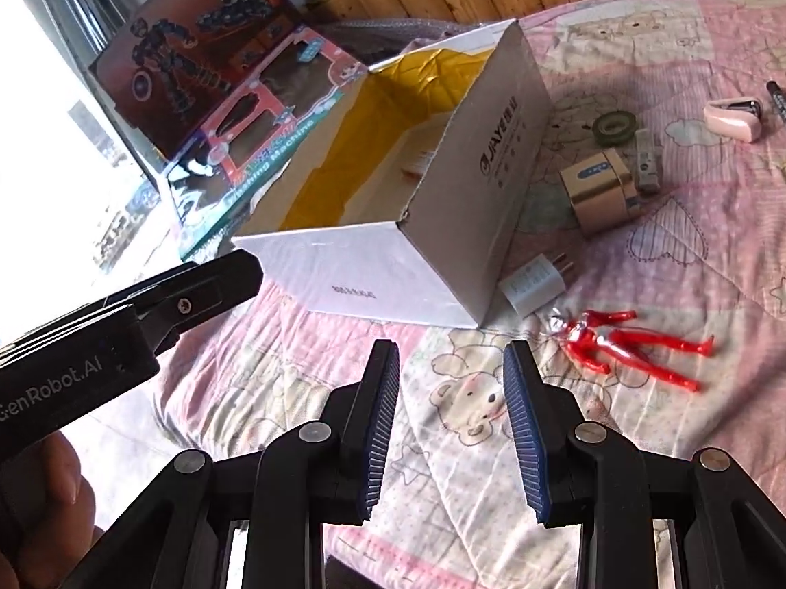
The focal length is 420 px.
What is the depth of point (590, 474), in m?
0.071
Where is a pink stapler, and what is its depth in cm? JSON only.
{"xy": [736, 119], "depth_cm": 29.8}
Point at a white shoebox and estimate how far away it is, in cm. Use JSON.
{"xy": [491, 201], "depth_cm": 33.9}
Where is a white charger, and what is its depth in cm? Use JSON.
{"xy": [532, 284], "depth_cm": 30.4}
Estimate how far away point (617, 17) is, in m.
0.568
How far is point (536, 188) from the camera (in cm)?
40.3
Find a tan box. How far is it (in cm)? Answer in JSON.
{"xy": [602, 189], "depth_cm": 29.9}
